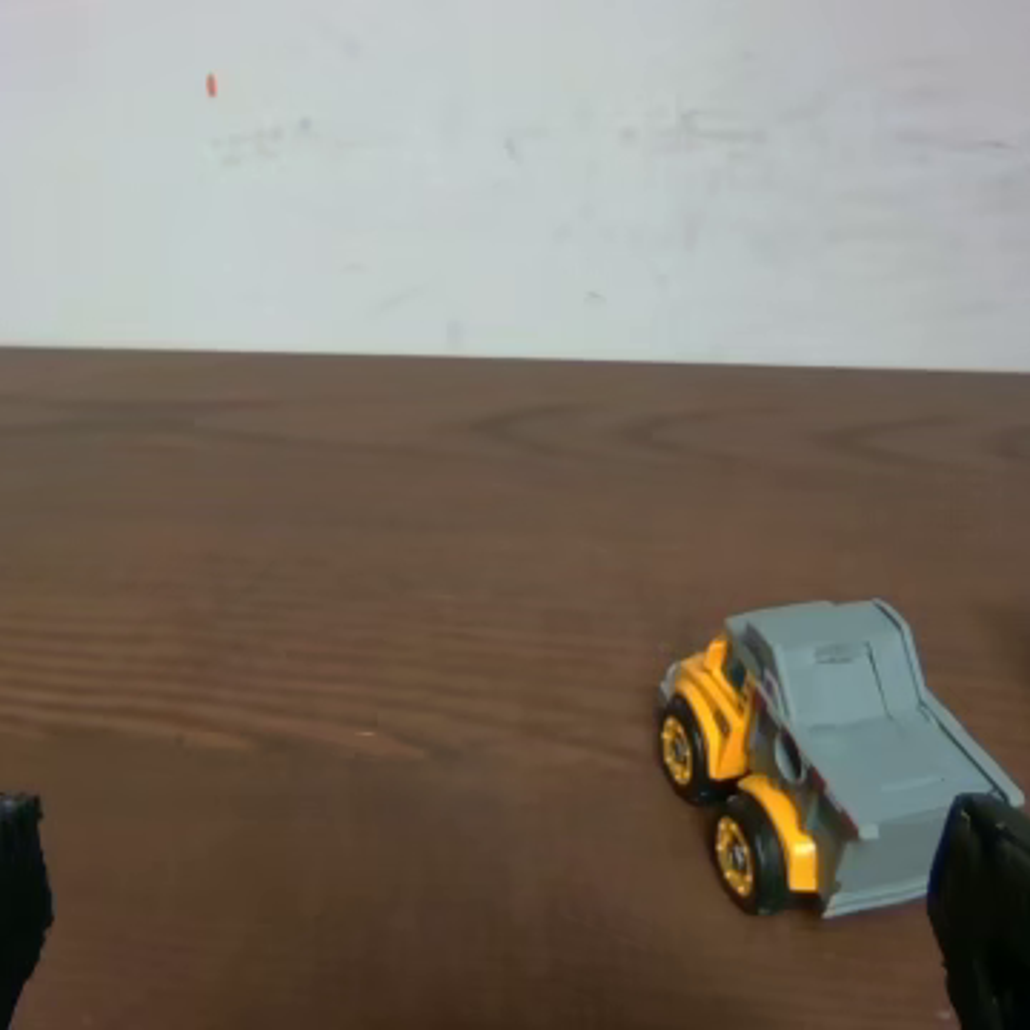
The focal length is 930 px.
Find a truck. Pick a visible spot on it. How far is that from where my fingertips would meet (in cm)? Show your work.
Where the fingertips would meet: at (467, 845), depth ≈ 9.5 cm
Truck: at (808, 733), depth ≈ 24.9 cm
Ahead = object depth − fingertip depth = 24.9 − 9.5 = 15.4 cm
Right of the fingertips ≈ 9.0 cm
Down from the fingertips ≈ 2.5 cm
Distance = √(ahead² + right² + down²) = √(15.4² + 9.0² + 2.5²) = 18.0 cm
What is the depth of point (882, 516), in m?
0.454
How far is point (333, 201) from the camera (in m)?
0.577
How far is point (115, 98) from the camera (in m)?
0.557
